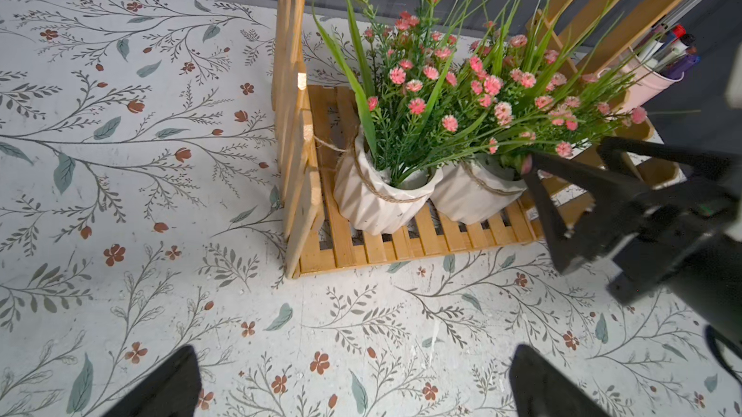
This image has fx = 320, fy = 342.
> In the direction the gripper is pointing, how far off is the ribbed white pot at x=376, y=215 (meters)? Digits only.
0.181
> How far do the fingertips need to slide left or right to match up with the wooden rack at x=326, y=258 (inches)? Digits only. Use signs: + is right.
-1.0
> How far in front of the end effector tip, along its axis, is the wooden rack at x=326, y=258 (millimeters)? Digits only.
175
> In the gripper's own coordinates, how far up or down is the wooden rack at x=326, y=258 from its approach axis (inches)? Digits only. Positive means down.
4.3
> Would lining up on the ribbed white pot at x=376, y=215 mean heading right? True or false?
True.
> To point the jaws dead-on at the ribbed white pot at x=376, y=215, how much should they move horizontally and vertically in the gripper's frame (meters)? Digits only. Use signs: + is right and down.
[0.022, 0.069]
